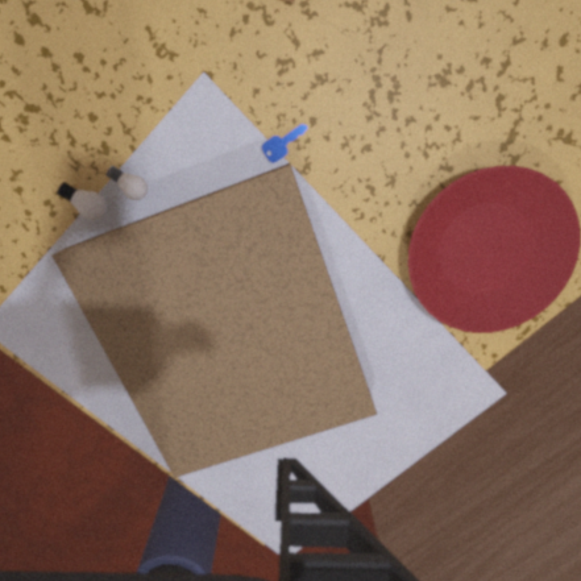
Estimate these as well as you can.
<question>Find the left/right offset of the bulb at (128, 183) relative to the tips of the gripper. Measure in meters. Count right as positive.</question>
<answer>-0.094</answer>
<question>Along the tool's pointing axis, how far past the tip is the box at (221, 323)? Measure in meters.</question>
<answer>0.285</answer>
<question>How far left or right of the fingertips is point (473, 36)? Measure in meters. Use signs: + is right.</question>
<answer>+0.200</answer>
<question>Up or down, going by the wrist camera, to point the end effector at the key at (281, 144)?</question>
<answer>up</answer>
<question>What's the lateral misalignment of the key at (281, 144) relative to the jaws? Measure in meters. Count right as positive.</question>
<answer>+0.039</answer>
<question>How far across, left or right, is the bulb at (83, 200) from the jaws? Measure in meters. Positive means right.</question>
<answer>-0.133</answer>
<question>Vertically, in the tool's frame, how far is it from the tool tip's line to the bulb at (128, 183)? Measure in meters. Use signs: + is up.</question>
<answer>+0.054</answer>
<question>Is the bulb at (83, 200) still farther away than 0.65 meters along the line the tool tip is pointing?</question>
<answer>no</answer>
